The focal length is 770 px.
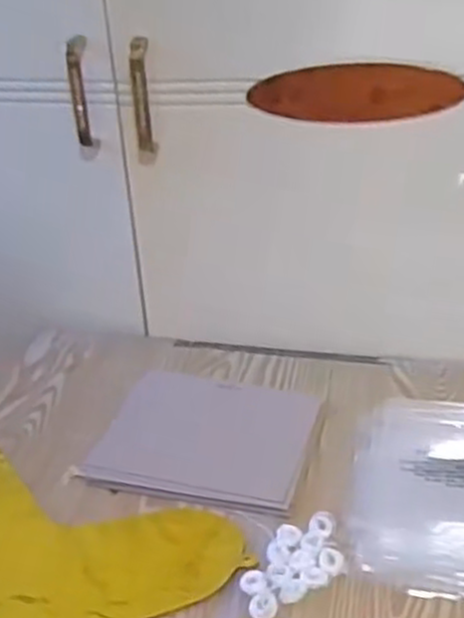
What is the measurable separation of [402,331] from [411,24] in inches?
12.66

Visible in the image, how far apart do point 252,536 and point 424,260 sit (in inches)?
16.13

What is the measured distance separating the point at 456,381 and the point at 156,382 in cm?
32.4

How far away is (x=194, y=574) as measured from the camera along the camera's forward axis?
1.928 ft

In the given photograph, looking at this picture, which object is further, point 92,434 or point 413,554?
point 92,434

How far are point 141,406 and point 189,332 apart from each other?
0.173 metres

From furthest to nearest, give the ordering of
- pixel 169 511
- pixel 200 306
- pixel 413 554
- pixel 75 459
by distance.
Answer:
1. pixel 200 306
2. pixel 75 459
3. pixel 169 511
4. pixel 413 554

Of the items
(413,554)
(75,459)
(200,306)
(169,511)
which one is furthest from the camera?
(200,306)

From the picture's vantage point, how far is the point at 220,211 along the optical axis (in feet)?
2.918

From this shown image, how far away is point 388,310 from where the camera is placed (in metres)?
0.923

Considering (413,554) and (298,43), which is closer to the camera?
(413,554)

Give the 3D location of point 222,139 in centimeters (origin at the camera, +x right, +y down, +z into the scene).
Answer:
(-1.1, -16.9, 84.4)

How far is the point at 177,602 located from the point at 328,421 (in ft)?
0.906

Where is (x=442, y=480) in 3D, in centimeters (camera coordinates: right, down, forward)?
(19.1, 15.6, 69.0)

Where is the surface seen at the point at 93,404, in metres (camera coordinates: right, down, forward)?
(-0.147, 0.103, 0.812)

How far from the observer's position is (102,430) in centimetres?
77.5

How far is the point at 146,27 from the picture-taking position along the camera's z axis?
78.4cm

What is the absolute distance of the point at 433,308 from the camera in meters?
0.904

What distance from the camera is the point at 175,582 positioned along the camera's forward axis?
58.1 centimetres

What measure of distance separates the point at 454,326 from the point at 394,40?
12.14 inches

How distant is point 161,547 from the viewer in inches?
24.33

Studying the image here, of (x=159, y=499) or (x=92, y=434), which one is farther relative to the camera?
(x=92, y=434)

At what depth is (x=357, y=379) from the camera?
0.842 m
